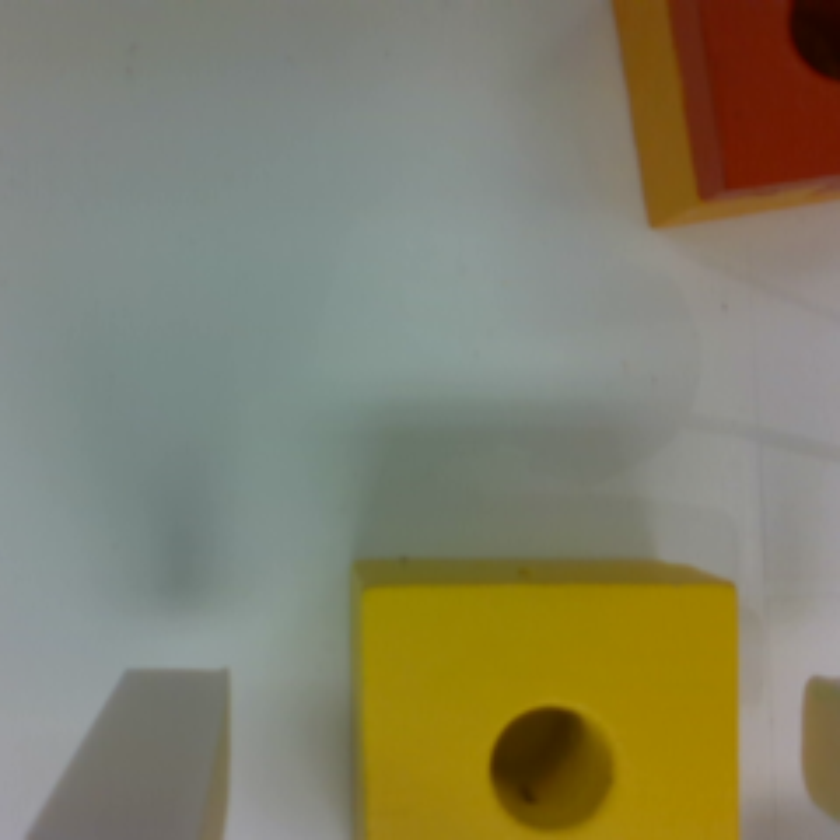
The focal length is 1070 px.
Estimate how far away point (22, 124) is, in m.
0.17
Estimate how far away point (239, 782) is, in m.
0.17
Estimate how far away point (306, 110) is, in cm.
17.0
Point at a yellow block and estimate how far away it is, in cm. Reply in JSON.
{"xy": [533, 698], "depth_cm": 14.3}
